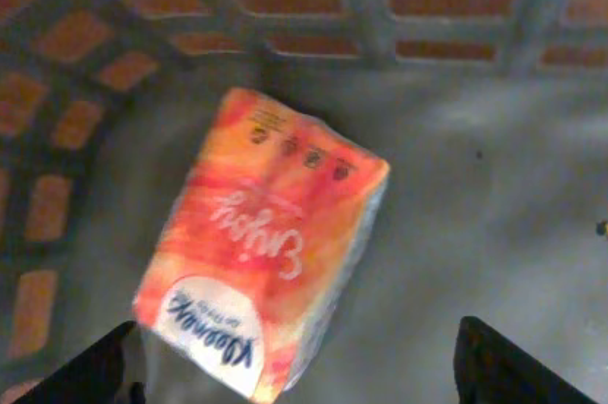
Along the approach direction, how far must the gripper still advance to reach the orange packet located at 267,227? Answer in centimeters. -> about 3.9 centimeters
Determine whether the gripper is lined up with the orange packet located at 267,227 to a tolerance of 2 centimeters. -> yes
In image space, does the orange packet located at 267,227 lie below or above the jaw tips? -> above
